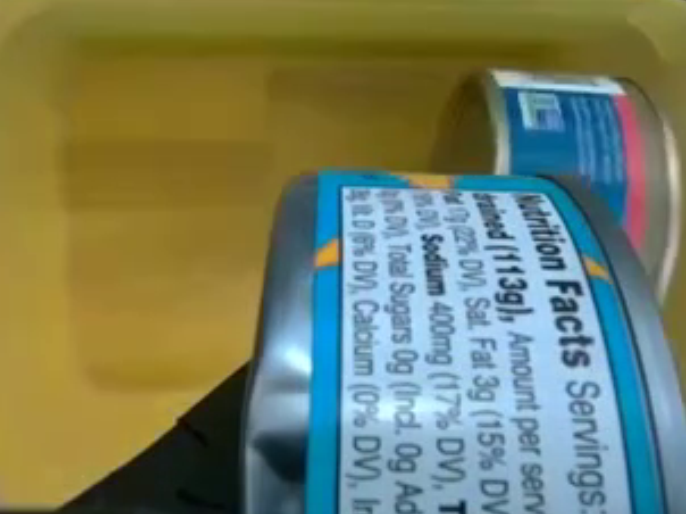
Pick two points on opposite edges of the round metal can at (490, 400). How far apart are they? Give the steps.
Physical span ≈ 3.7 cm
Edge pixels: (251, 400), (680, 400)
Span in pixels = 680 - 251 = 429 px
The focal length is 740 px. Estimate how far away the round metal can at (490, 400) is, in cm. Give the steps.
Distance from the camera = focal length × physical span / span in pixels = 740 × 3.7 / 429 = 6.4 cm
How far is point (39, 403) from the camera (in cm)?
18.9
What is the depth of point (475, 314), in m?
0.07
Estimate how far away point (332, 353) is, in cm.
6.5
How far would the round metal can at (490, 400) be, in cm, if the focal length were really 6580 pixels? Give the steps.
Distance from the camera = focal length × physical span / span in pixels = 6580 × 3.7 / 429 = 56.8 cm
